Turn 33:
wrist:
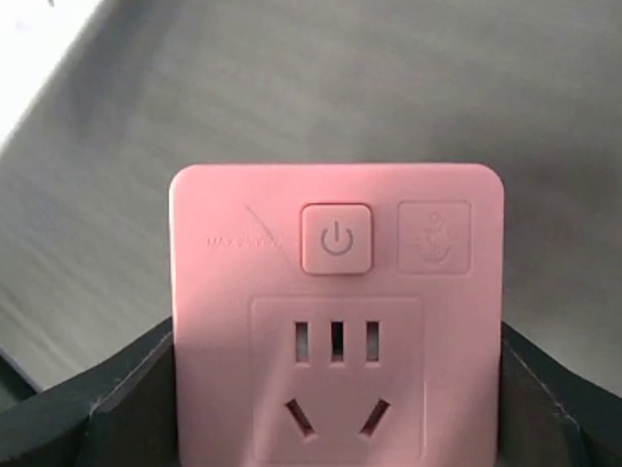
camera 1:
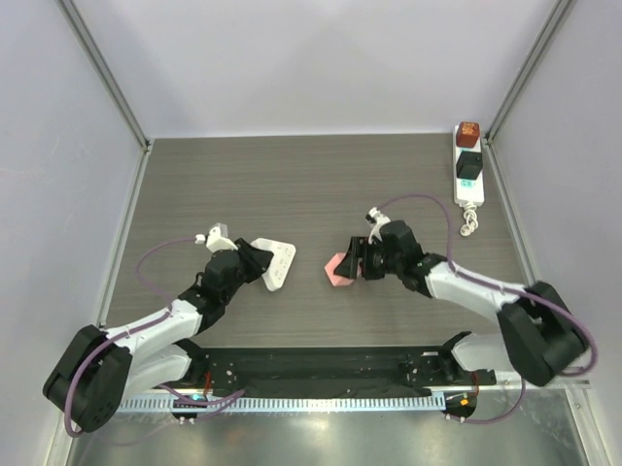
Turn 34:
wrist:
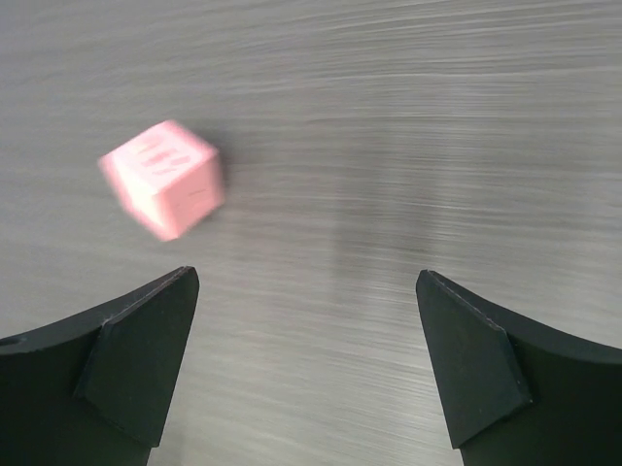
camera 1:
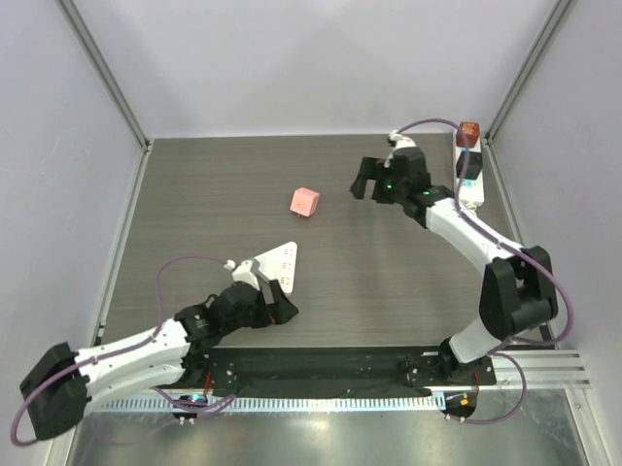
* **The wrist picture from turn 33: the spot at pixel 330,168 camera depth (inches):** 4.5
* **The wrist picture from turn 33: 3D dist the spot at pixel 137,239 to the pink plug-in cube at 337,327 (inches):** 7.5
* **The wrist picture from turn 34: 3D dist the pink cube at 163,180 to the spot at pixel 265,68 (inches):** 5.4
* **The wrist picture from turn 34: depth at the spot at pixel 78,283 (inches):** 15.6
